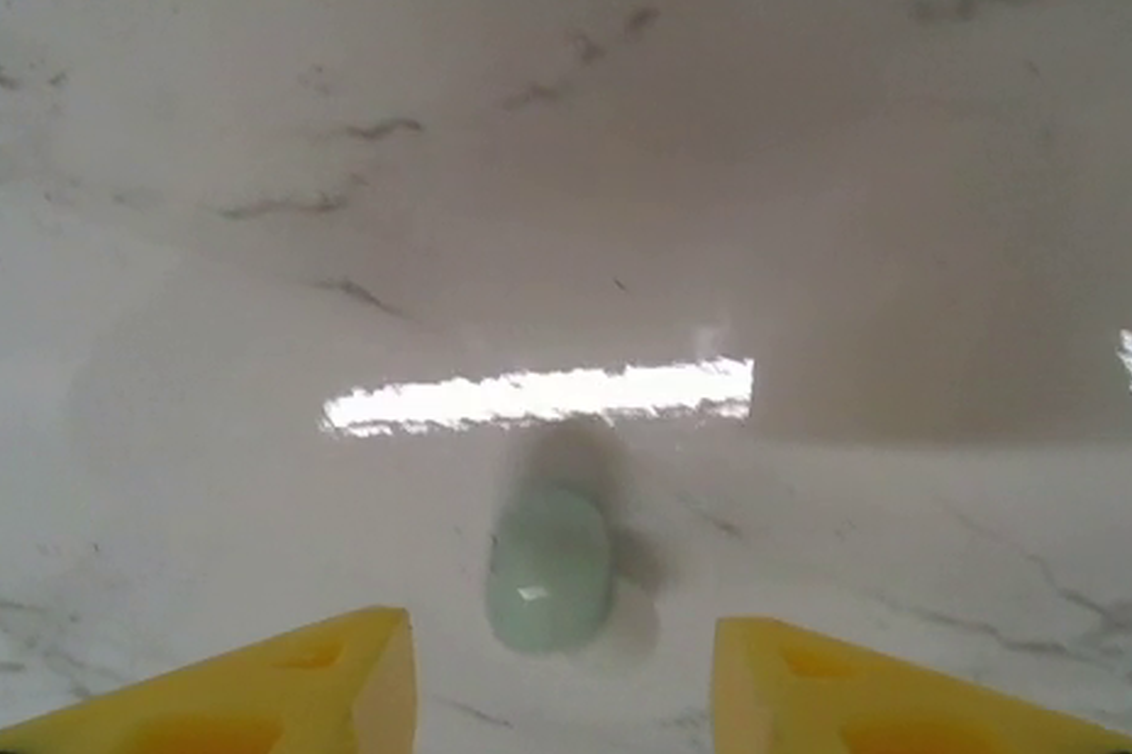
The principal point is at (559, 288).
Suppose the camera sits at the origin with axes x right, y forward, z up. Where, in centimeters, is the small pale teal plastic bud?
(-0.1, 11.3, -3.3)
